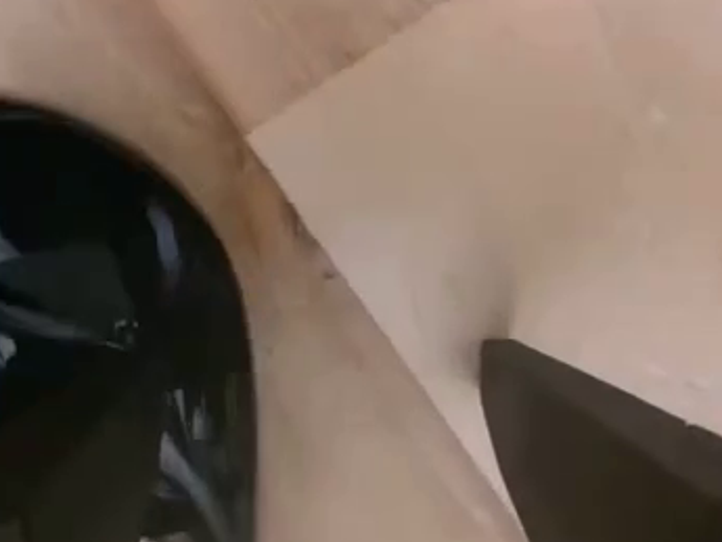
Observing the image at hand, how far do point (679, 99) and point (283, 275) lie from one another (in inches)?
2.19

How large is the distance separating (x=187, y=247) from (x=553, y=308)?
53 mm

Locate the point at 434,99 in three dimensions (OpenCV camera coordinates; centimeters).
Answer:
(0.9, -2.1, 8.6)

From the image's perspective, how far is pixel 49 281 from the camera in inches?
3.20

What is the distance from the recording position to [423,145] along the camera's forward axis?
0.290 ft

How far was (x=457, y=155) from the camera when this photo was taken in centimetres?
9.0

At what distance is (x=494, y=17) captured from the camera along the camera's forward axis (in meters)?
0.082

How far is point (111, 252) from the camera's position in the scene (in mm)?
81

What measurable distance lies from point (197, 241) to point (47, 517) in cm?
3.6

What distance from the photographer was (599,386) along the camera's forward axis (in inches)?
3.63

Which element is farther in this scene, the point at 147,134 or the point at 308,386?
the point at 308,386

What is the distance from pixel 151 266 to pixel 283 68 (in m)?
0.030

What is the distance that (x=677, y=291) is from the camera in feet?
0.335

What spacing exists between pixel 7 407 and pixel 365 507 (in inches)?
2.40

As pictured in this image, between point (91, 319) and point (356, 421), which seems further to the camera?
point (356, 421)

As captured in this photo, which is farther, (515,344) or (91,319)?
(515,344)

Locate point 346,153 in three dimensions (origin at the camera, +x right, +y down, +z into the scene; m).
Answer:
(-0.002, -0.015, 0.088)

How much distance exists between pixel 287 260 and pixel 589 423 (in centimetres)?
4.3

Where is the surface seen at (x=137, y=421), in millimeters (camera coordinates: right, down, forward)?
(-28, 19, 83)

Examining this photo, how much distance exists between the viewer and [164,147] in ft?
0.271

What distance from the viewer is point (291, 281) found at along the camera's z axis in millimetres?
96
